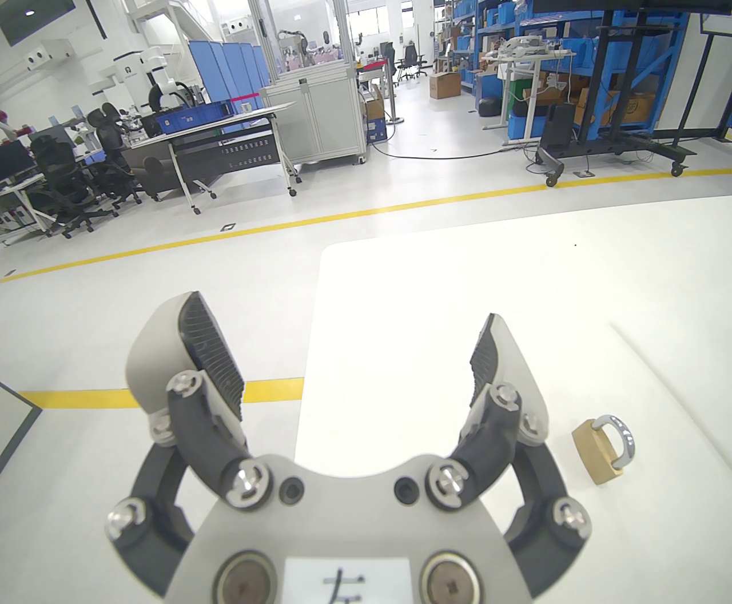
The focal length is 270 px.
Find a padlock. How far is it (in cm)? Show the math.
Pixel: (599, 453)
Edges: (592, 419), (620, 474)
Apparent size = √((620 − 592)² + (474 − 419)²) = 62 px
True size ≈ 4.3 cm
Distance = focal length × true size / apparent size = 270 × 4.3 / 62 = 18.7 cm
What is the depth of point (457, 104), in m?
4.13
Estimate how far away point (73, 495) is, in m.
0.95
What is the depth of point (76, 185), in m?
3.23
